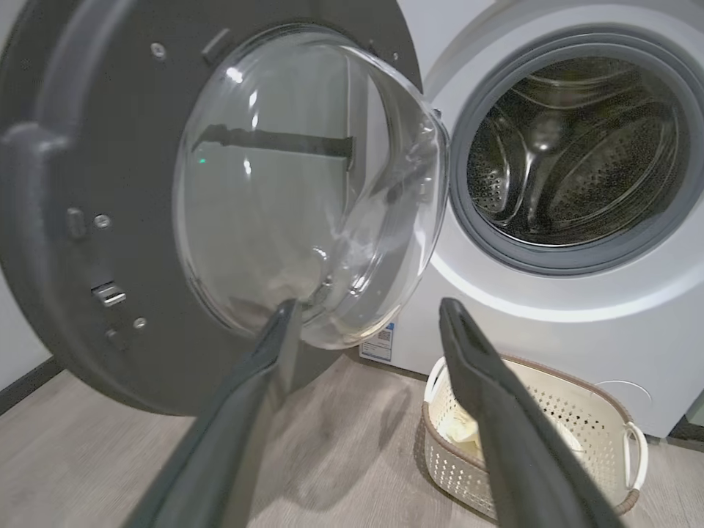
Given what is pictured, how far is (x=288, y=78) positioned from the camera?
276 millimetres

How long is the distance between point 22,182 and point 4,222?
2.5 centimetres

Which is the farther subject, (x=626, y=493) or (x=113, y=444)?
(x=113, y=444)

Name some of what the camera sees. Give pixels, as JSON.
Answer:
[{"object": "drum", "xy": [578, 147]}]

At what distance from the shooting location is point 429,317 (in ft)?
2.263

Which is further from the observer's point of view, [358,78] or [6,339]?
[6,339]

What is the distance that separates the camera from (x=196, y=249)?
0.862ft

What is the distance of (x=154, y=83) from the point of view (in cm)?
20.6

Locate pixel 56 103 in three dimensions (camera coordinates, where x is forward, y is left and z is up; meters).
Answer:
(0.181, 0.150, 0.081)

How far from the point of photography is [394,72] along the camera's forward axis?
1.050ft

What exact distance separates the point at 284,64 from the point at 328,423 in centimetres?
65.3

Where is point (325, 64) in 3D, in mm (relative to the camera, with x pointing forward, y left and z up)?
(298, 23, 167)

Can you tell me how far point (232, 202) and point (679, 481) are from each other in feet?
2.777

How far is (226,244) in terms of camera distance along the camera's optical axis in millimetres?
278

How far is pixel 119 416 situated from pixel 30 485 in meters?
0.173

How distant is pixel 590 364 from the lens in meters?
0.602

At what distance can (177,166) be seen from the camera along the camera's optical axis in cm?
23.3

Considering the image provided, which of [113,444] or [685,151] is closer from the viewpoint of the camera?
[685,151]
